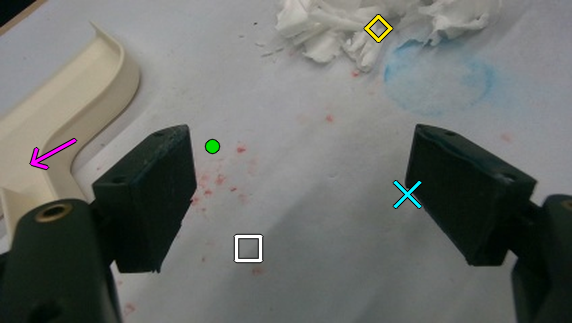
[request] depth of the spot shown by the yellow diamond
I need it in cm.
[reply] ~15.6 cm
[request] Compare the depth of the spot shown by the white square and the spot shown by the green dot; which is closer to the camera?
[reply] The spot shown by the white square
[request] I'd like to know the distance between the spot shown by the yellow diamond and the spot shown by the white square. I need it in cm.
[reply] ~13.1 cm
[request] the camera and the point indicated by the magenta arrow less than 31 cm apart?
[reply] Yes
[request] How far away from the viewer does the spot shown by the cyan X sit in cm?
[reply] ~11.4 cm
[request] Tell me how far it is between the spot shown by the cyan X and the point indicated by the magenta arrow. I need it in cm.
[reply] ~22.1 cm
